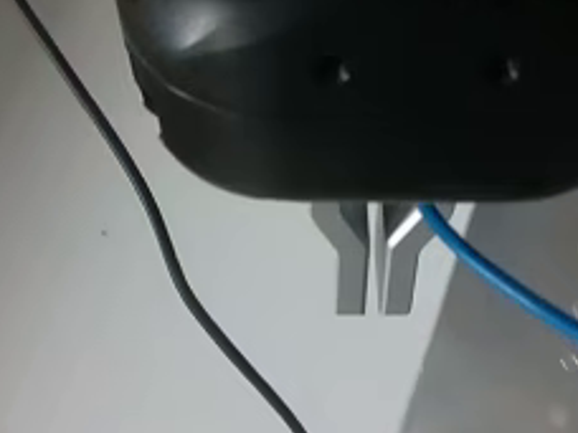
### Give an estimate of the distance between point column 414, row 431 and point column 460, row 338. Answer in centimetres. Number only.
3.8

### Give the depth of point column 520, row 322 relative to the camera. Answer in centimetres. Number only.
26.6

### How much is the distance from point column 520, row 322 to point column 495, row 234? Answer in centimetres. Number only.
4.0

### Let me know the depth of point column 414, row 431. Answer in centimetres. Number only.
25.7

